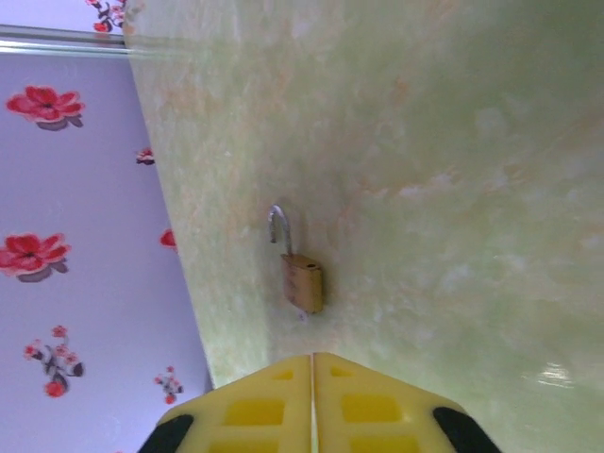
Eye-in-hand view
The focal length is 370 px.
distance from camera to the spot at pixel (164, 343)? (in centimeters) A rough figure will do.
I'd say 71 cm.
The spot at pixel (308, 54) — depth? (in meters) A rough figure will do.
I'd say 0.26 m.
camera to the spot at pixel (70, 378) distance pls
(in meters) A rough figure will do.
Its depth is about 0.62 m.
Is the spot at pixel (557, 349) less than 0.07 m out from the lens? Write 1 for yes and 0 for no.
0
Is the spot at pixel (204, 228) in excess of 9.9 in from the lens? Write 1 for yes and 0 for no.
1
